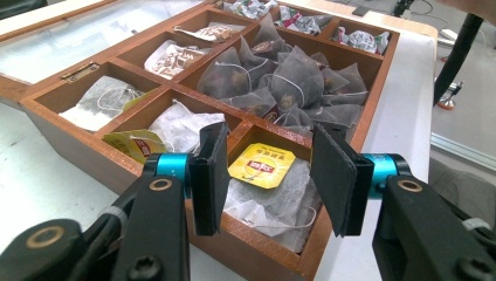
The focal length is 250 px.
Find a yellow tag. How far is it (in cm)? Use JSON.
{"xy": [261, 166], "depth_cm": 13.1}
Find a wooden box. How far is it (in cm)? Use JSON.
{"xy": [241, 248], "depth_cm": 11.1}
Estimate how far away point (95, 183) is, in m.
0.18
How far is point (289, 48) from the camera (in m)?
0.23
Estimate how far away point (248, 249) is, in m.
0.11
